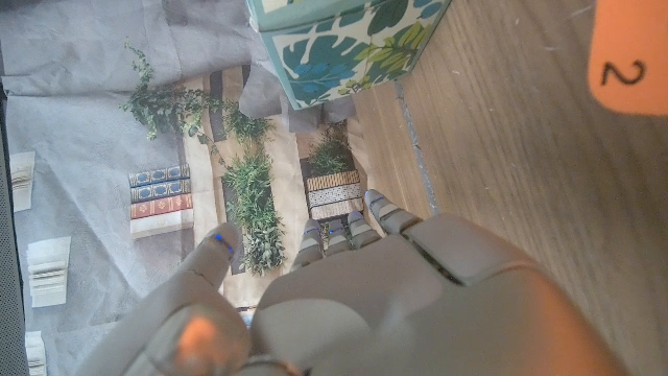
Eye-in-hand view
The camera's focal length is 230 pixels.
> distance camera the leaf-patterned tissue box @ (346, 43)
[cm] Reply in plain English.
16.2 cm, roughly.
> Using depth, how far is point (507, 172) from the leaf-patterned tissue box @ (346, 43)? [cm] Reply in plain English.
Estimated: 13.2 cm.
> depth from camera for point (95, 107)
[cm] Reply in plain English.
Roughly 53.8 cm from the viewpoint.
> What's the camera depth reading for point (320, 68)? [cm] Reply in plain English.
Roughly 18.0 cm.
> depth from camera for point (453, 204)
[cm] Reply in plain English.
Somewhere near 22.1 cm.
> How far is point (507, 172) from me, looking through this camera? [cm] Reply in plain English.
Maybe 14.8 cm.
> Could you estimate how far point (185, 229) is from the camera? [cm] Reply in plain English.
The camera is 51.1 cm from point (185, 229).
